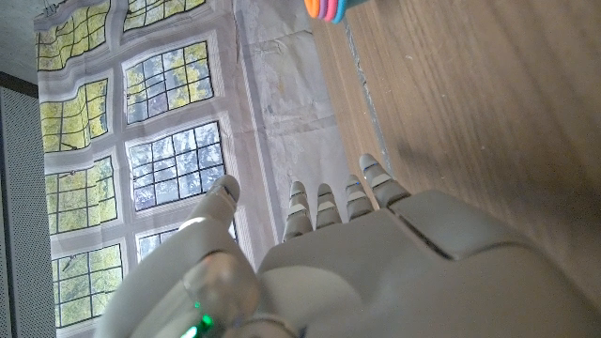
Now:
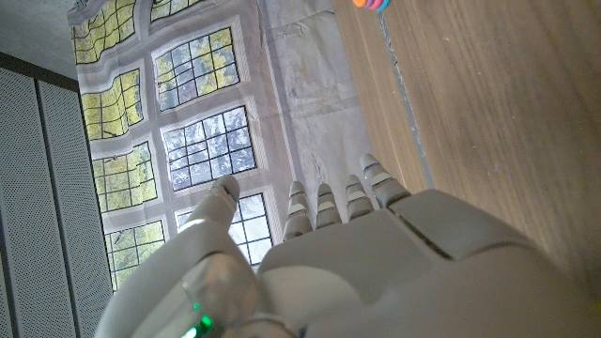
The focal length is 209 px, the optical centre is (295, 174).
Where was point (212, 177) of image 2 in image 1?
[179, 197]
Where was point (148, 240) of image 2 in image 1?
[104, 267]
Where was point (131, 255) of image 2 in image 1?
[82, 284]
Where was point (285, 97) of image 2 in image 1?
[260, 113]
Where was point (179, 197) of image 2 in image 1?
[141, 218]
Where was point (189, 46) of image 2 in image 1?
[162, 58]
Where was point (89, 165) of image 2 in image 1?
hidden
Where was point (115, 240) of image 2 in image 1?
[64, 267]
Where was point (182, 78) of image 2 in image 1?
[153, 90]
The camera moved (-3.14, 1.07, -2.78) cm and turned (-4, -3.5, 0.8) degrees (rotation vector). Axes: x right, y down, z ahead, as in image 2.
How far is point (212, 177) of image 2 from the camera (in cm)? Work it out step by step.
Same point in image 1: (179, 197)
Lens distortion: small
Corrected for the turn = (179, 197) rotated by (4, 3.5, -0.8) degrees = (196, 183)
Shift in x = 196 − 212 = -16 px
Pixels from centre = 196 − 295 = -99 px
Depth = (focal length × move right − pixels from centre × move ahead) ÷ shift = (209 × (-3.14) − (-99) × (-2.78)) ÷ (-16) = (-656.26 − 275.22) ÷ (-16) = -931.48 ÷ (-16) = 58.2 cm
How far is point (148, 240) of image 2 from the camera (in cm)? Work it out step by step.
Same point in image 1: (104, 267)
Lens distortion: small, but non-square pixels can throw off triangulation
Estimated depth ≈ 65.0 cm
